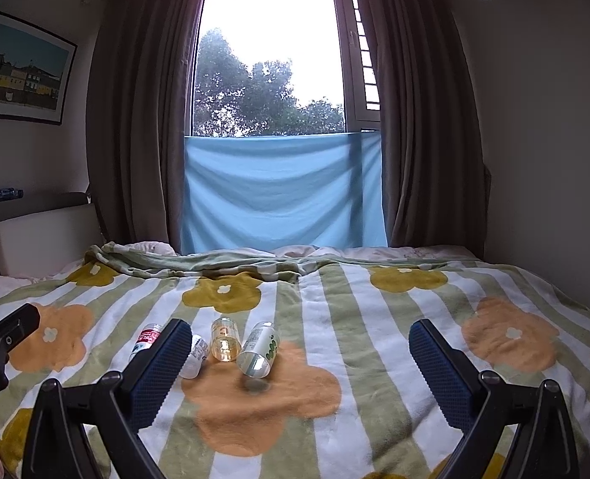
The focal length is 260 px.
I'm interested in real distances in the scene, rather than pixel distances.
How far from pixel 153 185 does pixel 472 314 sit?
1.299 m

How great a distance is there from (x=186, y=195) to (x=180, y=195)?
102mm

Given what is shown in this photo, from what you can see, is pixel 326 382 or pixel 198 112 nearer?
pixel 326 382

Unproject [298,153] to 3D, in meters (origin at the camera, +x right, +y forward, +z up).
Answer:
(0.017, 1.279, 0.442)

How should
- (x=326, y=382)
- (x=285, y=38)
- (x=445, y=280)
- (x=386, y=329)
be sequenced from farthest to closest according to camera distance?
(x=285, y=38) > (x=445, y=280) > (x=386, y=329) > (x=326, y=382)

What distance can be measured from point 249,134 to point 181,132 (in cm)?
36.6

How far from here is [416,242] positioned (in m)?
1.184

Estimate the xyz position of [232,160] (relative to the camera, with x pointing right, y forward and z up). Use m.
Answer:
(-0.321, 1.272, 0.408)

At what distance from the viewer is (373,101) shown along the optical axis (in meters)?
1.228

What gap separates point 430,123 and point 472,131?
253mm

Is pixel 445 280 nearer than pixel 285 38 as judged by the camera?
Yes

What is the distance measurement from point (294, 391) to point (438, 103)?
1.355m

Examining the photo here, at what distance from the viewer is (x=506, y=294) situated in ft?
1.703

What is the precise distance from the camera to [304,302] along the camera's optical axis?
2.270ft

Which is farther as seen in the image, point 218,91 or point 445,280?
point 218,91

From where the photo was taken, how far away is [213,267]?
0.876 m

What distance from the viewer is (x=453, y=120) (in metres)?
1.043

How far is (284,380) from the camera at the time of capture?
39.9 cm

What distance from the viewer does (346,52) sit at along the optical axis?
116.3cm

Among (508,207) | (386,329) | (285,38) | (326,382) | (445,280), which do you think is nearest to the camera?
(326,382)

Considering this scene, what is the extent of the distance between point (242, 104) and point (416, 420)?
1.463m

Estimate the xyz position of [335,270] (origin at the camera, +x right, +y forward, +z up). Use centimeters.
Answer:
(12.8, 80.6, -9.6)

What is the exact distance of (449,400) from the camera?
0.066 meters
